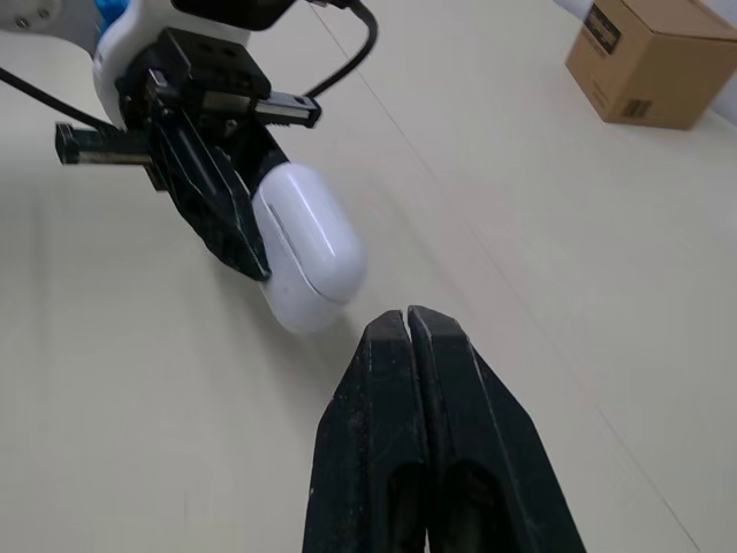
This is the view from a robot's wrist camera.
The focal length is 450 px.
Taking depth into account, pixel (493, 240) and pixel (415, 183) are 3.2 inches apart.
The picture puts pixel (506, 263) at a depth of 12.9 inches.
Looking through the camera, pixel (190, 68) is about 6.2 inches away.
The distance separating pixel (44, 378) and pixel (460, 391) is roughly 9.7 inches.
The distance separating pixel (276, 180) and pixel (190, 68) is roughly 2.2 inches.
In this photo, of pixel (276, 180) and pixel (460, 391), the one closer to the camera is pixel (460, 391).
